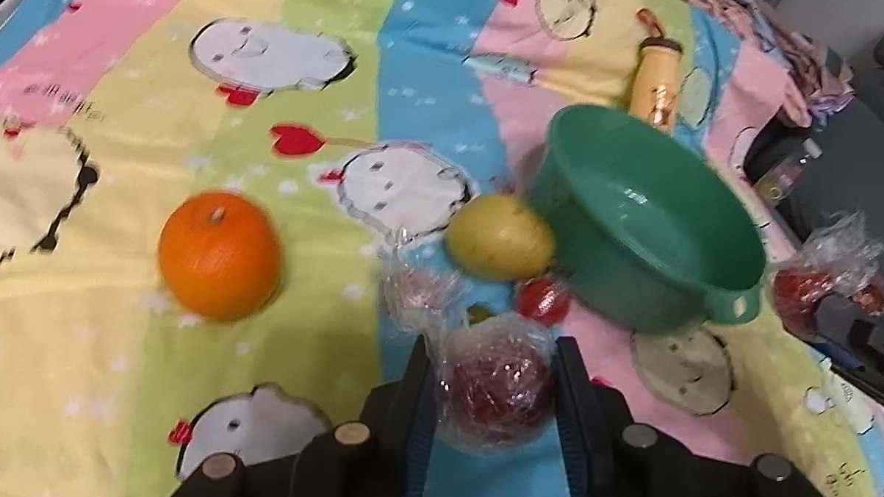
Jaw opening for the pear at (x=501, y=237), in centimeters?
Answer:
7 centimeters
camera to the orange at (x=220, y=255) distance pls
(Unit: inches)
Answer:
7 inches
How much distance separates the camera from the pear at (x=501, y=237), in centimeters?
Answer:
26 centimeters
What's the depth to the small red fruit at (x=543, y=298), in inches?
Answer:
10 inches
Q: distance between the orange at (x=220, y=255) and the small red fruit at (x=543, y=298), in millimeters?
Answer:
178 millimeters
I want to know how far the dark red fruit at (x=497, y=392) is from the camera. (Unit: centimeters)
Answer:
11 centimeters
